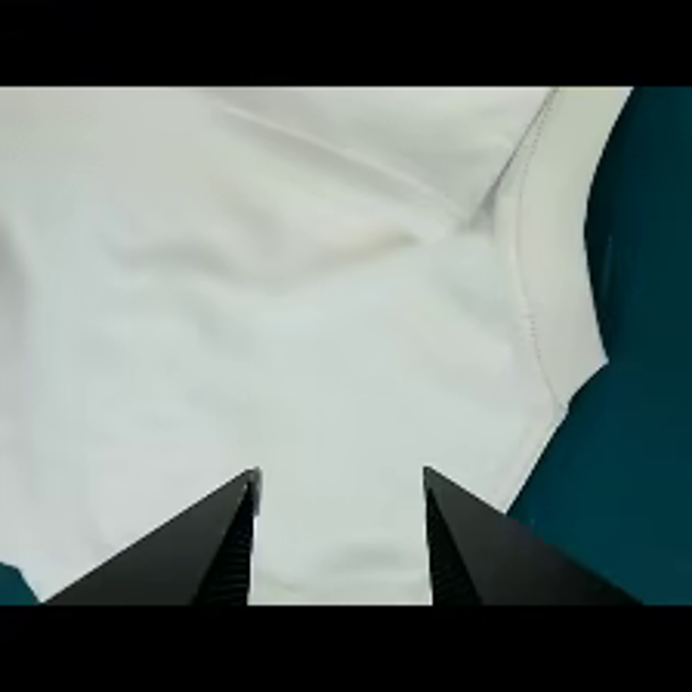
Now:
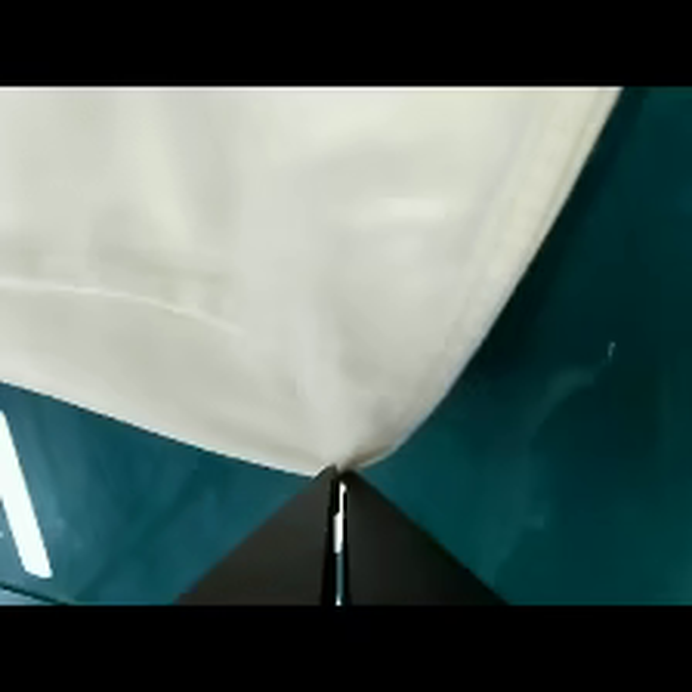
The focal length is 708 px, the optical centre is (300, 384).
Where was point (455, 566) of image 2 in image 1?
on the gripper
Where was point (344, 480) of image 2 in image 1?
on the gripper
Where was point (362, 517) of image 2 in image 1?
on the gripper
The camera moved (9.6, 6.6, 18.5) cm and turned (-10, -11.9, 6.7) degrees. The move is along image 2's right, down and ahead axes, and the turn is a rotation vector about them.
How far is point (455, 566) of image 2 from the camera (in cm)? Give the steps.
Same point in image 1: it moves with the camera, so can't triangulate
Depth by eye ≈ 11.7 cm
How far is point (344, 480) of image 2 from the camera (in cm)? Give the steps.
Same point in image 1: it moves with the camera, so can't triangulate
Depth by eye ≈ 16.1 cm
